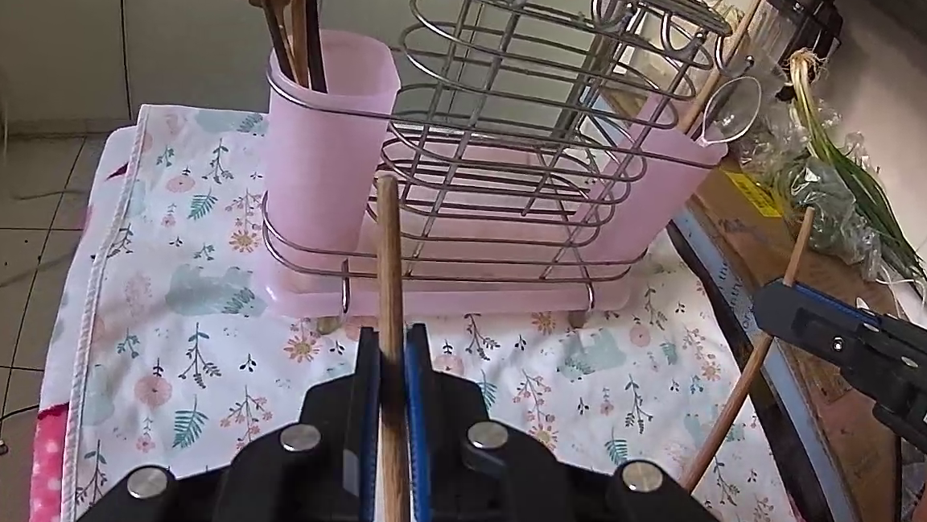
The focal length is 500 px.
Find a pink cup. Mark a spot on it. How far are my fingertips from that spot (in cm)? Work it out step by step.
Where the fingertips would meet: at (393, 347), depth ≈ 13.1 cm
Pink cup: at (323, 154), depth ≈ 22.3 cm
Ahead = object depth - fingertip depth = 22.3 - 13.1 = 9.2 cm
Right of the fingertips ≈ -3.2 cm
Down from the fingertips ≈ -6.4 cm
Straight-line distance = sqrt(ahead^2 + right^2 + down^2) = sqrt(9.2^2 + (-3.2)^2 + (-6.4)^2) = 11.7 cm
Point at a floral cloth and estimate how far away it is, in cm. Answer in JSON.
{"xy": [185, 361], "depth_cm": 26.8}
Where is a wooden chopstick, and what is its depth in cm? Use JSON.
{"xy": [395, 474], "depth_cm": 11.3}
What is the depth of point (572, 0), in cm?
106.2
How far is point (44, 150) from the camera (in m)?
1.003
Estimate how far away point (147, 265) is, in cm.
29.2
